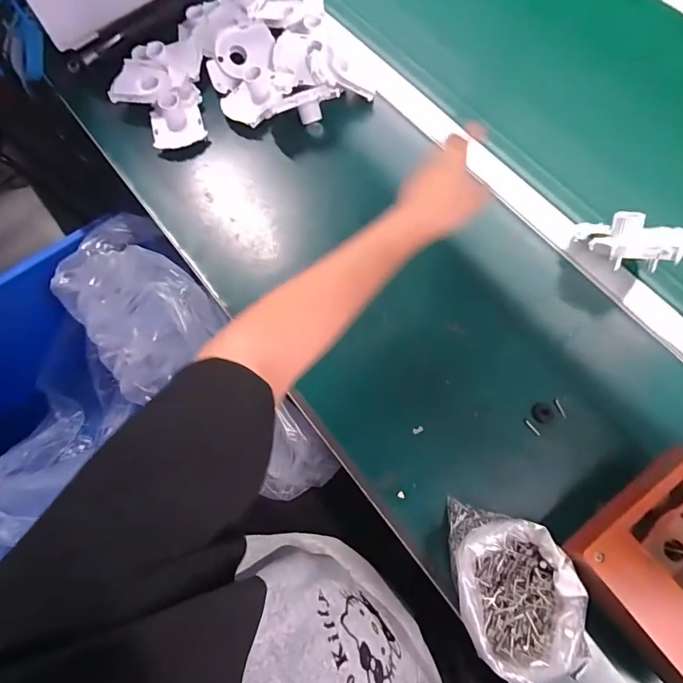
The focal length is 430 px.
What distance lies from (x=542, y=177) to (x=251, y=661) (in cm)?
58.6

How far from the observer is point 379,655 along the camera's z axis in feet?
0.911

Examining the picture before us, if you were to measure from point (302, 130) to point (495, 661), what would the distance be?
609mm

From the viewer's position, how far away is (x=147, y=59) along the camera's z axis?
0.583 metres

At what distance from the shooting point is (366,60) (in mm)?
611

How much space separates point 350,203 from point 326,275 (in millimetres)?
255

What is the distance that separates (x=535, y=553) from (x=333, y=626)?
0.656ft

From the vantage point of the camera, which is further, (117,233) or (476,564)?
(117,233)

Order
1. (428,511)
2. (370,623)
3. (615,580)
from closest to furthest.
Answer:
(370,623)
(615,580)
(428,511)

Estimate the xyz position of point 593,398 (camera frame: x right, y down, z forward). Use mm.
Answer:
(259, 59, 439)

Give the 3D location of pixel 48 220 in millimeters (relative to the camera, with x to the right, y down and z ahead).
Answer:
(-1050, -435, 1539)

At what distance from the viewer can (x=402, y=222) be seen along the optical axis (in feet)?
1.252

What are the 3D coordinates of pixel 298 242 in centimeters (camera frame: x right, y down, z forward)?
(-5.6, -13.1, 56.7)

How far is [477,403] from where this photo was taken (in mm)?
446

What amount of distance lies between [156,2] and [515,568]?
2.775 ft

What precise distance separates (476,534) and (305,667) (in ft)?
0.630

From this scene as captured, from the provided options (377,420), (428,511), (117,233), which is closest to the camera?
(428,511)

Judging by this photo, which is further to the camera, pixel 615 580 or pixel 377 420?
pixel 377 420

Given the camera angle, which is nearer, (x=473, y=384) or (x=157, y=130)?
(x=473, y=384)

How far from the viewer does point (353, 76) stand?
583mm

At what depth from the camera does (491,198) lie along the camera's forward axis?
52.4 cm

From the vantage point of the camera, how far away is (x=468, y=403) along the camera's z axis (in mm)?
446

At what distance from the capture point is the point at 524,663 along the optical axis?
0.332 metres
